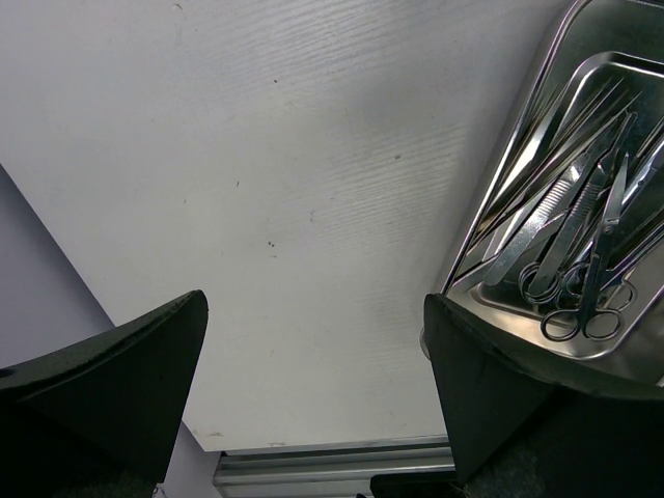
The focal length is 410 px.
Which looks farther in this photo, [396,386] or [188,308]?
[396,386]

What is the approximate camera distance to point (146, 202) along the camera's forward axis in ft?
1.004

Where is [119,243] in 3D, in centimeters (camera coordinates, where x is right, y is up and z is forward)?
(-17.0, 0.8, 32.9)

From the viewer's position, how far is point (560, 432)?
61mm

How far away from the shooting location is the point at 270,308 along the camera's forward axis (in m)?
0.337

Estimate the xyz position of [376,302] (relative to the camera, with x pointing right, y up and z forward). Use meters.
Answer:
(0.036, -0.038, 0.317)

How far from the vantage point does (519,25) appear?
0.213 meters

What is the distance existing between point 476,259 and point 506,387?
21.1 cm

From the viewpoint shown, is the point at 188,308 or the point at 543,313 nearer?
the point at 188,308

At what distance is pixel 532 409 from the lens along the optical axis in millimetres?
70

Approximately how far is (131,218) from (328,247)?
156mm

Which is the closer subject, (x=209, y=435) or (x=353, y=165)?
(x=353, y=165)

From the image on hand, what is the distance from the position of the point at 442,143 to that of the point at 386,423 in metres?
0.265

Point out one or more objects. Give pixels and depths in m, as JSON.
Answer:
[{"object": "tray", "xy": [488, 228], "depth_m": 0.267}]

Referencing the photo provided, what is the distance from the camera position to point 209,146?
0.276m

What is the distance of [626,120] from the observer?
0.734 feet

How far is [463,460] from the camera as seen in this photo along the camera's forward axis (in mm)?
107

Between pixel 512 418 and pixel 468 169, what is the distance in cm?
20.4
